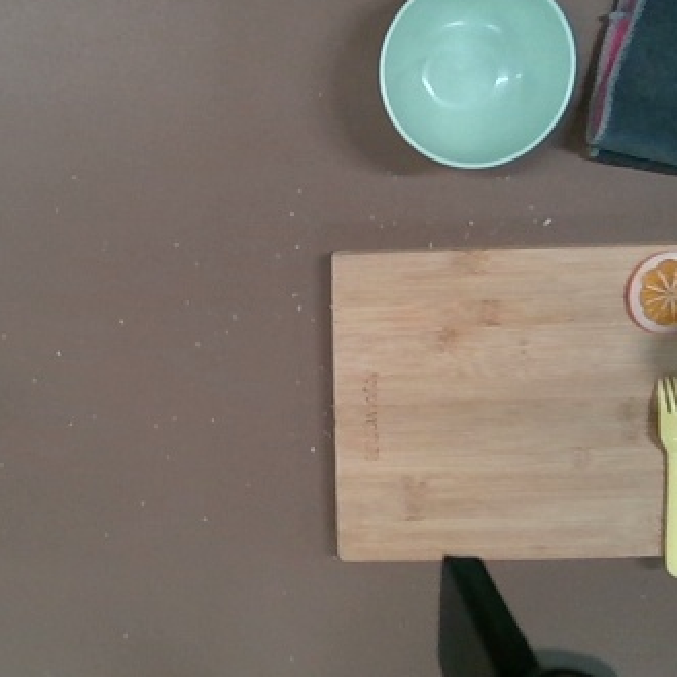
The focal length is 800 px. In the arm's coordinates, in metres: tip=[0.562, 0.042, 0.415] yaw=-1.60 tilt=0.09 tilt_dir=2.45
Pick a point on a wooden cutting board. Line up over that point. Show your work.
Wooden cutting board: pixel (496, 373)
Spot straight below the gripper: (279, 259)
Offset right in the image ≈ 0.155 m
Offset up in the image ≈ -0.080 m
Image right, in the arm's axes = (cos(yaw), sin(yaw)) = (cos(-1.60), sin(-1.60)) = (-0.029, -1.000)
Image up, in the arm's axes = (-sin(yaw), cos(yaw)) = (1.000, -0.029)
Move = offset right · image right + offset up · image up = 0.155 · (-0.029, -1.000) + (-0.080) · (1.000, -0.029) = (-0.084, -0.153) m
Target = tip + move = (0.562, 0.042) + (-0.084, -0.153) = (0.478, -0.111) m
Length of the move = √((-0.084)² + (-0.153)²) = 0.175 m
Already lined up (within 0.02 m)? 0.175 ≥ 0.02, so no
